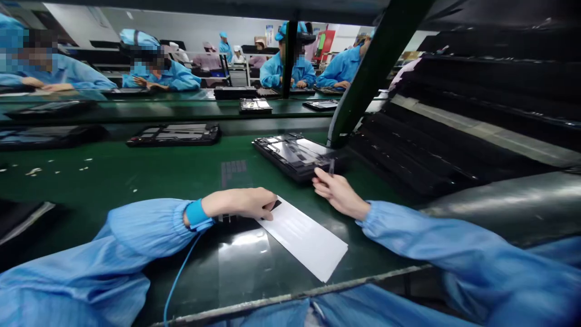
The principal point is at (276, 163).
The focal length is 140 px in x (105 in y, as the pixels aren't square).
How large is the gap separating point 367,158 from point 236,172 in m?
0.344

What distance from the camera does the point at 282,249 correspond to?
0.213 meters

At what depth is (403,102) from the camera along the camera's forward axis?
275 mm

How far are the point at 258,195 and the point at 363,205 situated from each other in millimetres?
174

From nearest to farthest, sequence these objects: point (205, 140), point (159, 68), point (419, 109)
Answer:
point (419, 109)
point (205, 140)
point (159, 68)

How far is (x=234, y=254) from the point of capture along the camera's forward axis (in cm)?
20.8

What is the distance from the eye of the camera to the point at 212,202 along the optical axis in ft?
0.581

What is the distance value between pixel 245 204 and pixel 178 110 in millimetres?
1405

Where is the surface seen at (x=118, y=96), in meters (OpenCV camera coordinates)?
(-1.030, -0.584, 0.921)

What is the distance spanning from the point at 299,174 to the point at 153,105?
1.440 m

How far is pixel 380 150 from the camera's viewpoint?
0.329 metres

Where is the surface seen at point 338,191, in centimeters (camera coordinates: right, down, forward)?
(11.1, 6.3, 24.8)

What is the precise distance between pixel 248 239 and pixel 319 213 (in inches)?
5.86

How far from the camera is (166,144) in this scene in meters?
0.412

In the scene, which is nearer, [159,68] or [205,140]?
[205,140]

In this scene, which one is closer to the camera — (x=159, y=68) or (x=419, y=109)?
(x=419, y=109)

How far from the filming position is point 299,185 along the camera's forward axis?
317 mm

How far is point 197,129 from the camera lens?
501mm

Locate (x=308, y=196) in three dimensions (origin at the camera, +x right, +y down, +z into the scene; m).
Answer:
(0.073, 0.093, 0.311)

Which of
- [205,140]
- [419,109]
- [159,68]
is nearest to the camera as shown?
[419,109]

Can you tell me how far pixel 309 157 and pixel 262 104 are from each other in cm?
59.6

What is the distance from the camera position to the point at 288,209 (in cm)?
26.8
